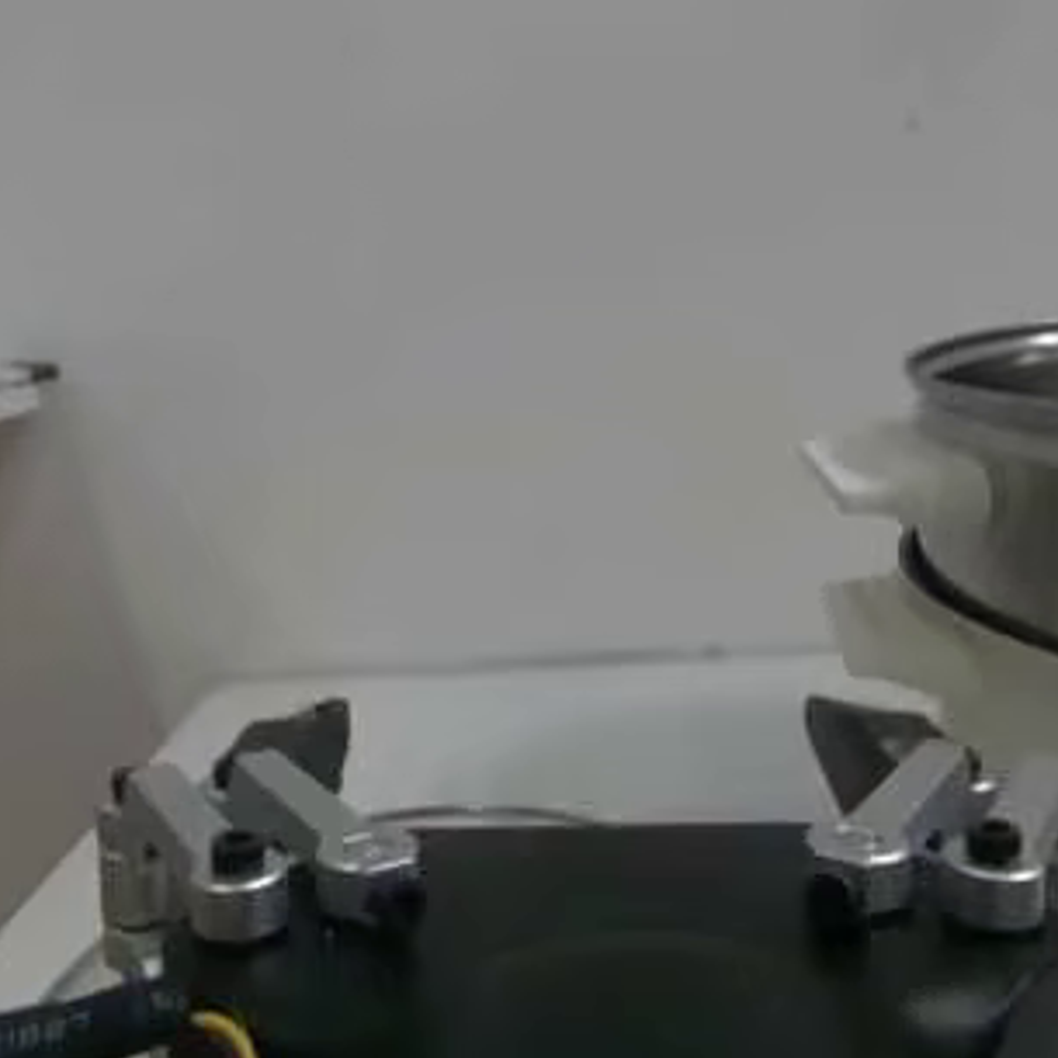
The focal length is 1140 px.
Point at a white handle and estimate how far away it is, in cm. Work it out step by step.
Pixel: (900, 476)
Endpoints: (816, 473), (983, 473)
Size in pixels = 983 − 816 = 167 px
Real size ≈ 5.1 cm
Distance from the camera = focal length × real size / size in pixels = 1140 × 5.1 / 167 = 34.8 cm
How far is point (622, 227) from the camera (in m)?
0.699
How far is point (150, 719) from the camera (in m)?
0.773
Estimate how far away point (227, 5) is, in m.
0.693
